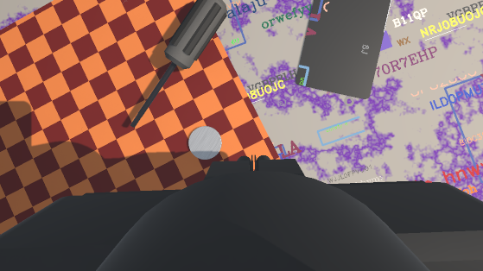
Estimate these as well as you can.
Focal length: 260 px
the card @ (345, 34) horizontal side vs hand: Right.
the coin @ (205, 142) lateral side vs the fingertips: Left.
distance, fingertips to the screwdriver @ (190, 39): 9.4 cm.
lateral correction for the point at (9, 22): Left.
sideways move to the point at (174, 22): 6.0 cm to the left.
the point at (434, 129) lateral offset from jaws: 12.8 cm to the right.
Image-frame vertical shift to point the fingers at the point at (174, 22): Up.
